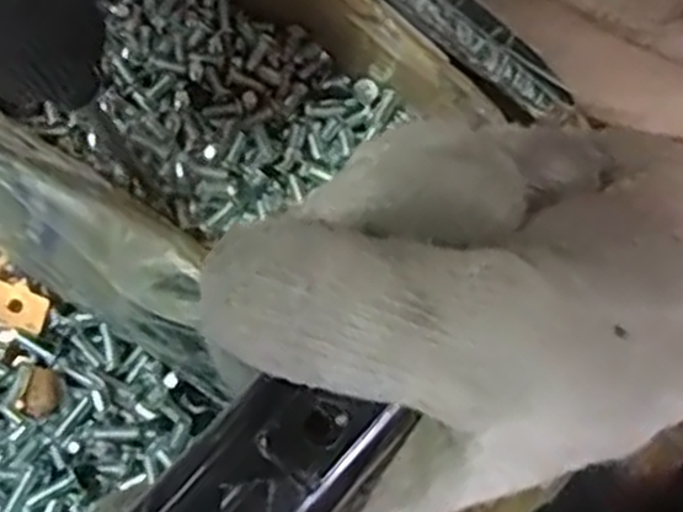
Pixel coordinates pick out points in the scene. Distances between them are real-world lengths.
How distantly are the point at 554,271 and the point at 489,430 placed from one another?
3.4 cm

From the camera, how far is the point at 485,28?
25.6 centimetres

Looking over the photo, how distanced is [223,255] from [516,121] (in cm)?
11.9

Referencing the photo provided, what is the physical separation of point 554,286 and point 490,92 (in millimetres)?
101

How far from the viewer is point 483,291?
0.549 ft

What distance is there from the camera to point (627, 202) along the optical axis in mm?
193

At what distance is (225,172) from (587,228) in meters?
0.127

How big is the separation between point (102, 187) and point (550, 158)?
118 mm

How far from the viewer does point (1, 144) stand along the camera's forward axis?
245 millimetres

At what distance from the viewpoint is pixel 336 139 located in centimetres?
28.5

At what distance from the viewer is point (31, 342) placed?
0.891 feet

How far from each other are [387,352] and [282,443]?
0.089 ft

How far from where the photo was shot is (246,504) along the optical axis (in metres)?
0.171

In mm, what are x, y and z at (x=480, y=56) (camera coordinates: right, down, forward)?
(37, -55, 255)

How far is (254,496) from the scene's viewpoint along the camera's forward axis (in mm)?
172

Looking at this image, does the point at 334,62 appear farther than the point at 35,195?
Yes

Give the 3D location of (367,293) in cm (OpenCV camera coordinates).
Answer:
(0.4, 0.7, 16.5)

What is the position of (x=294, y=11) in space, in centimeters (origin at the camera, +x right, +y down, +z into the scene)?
(-1.5, -7.6, 28.5)

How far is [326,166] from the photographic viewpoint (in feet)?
0.920
